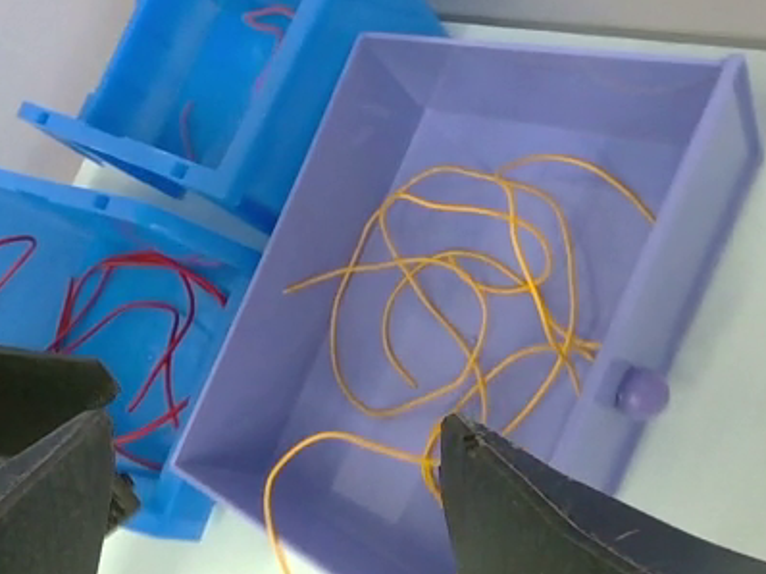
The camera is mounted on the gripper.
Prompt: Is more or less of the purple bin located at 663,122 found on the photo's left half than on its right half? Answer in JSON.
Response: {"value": "less"}

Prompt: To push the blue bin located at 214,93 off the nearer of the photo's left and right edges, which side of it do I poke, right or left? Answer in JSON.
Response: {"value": "right"}

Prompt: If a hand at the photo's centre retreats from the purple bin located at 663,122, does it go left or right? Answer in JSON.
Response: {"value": "left"}

